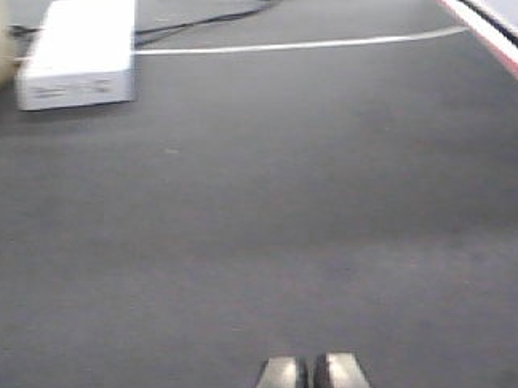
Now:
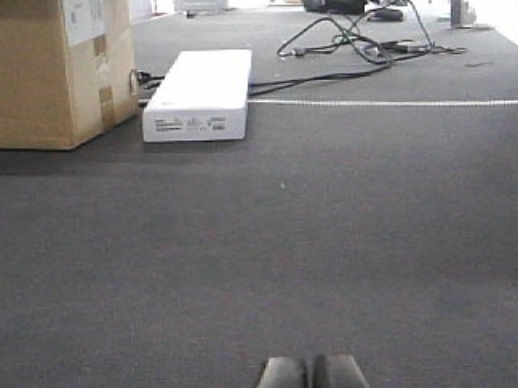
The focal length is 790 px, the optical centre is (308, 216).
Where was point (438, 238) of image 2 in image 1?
[322, 199]
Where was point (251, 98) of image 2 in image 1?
[136, 49]
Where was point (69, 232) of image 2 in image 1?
out of view
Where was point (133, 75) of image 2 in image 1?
[5, 35]
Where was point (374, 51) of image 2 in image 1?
out of view
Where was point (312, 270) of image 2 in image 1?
[202, 246]
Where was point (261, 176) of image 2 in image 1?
[148, 142]
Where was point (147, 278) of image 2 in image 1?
[38, 271]
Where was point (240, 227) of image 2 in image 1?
[129, 204]
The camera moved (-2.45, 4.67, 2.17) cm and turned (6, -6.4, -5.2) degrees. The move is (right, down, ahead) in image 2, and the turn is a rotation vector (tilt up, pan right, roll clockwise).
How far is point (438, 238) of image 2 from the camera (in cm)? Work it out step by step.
Match in image 1: (322, 199)
Lens distortion: small
With the camera's turn undone = (322, 199) rotated by (-6, 6.4, 5.2) degrees = (409, 287)
Parallax in y = 287 - 238 = 49 px
Pixels from centre = 287 - 216 = 71 px
Depth = (focal length * move down - pixels from centre * move ahead) / parallax = (790 * 4.67 - 71 * 2.17) / 49 = (3689.3 - 154.07) / 49 = 3535.23 / 49 = 72.1 cm
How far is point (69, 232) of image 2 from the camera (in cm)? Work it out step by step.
Match in image 1: out of view, so can't triangulate
Estimated depth ≈ 76.4 cm
